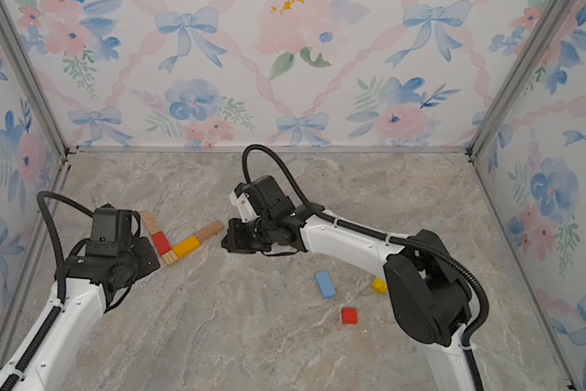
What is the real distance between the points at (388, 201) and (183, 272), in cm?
55.4
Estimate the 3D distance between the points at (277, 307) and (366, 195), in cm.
40.0
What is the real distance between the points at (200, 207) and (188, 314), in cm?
28.6
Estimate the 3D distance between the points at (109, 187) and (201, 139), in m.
0.291
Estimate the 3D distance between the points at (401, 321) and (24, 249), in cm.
91.0
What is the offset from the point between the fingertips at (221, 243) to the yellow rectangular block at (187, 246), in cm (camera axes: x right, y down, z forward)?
-8.5, 1.4, 6.7
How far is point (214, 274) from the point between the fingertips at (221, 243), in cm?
8.2
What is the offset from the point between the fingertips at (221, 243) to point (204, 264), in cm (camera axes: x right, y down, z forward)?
-4.3, 5.5, 4.4
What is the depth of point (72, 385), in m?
0.837
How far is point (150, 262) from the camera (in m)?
0.772
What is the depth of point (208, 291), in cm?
96.2
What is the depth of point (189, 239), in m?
1.037
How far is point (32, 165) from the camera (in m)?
1.129
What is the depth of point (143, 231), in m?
1.061
